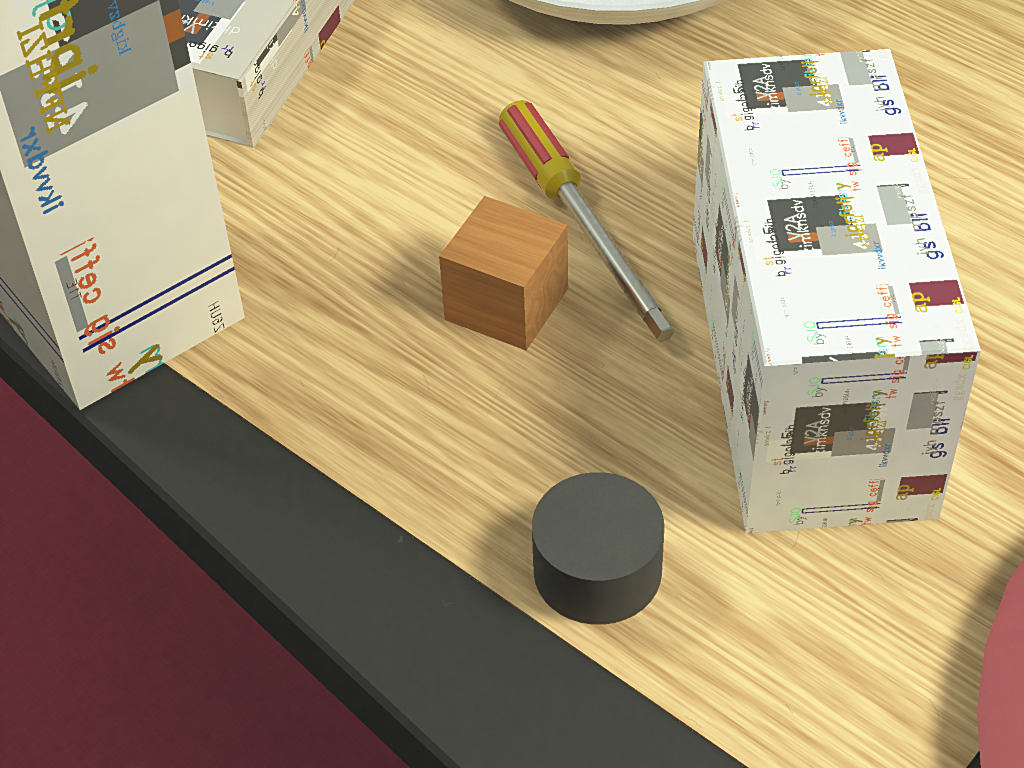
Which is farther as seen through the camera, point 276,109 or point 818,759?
point 276,109

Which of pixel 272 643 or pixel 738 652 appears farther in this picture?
pixel 272 643

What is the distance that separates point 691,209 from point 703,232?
0.042 metres

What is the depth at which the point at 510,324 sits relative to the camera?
0.621 metres

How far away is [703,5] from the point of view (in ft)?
2.290

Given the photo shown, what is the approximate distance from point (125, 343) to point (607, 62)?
0.742 ft

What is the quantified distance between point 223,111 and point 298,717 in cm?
99.7

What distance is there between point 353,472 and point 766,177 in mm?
160

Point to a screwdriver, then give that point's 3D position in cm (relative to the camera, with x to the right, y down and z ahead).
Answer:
[565, 188], at (1.9, -6.9, 66.1)

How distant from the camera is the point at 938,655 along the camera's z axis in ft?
1.793

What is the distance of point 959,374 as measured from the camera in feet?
1.715

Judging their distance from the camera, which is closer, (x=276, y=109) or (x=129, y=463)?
(x=129, y=463)

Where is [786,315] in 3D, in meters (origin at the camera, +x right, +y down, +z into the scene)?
(0.077, -0.019, 0.525)

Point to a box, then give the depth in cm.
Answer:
(828, 293), 53.0 cm

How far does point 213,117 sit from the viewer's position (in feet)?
2.276

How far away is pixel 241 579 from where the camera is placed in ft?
1.902

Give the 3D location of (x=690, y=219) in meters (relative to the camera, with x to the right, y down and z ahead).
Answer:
(0.064, -0.059, 0.664)

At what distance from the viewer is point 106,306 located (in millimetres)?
593

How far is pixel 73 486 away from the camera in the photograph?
177.2cm
